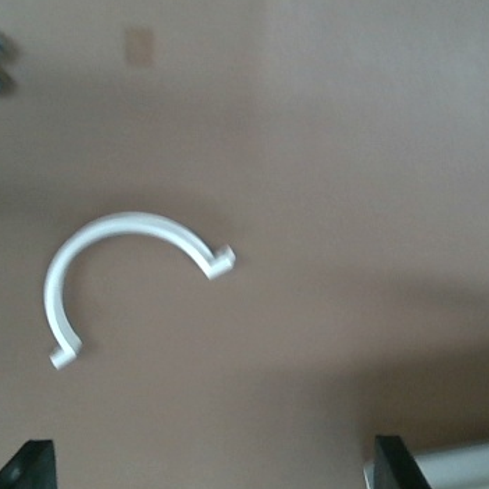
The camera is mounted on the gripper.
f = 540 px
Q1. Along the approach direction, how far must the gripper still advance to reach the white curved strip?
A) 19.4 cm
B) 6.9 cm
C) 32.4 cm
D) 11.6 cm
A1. C

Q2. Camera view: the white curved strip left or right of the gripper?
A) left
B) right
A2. A

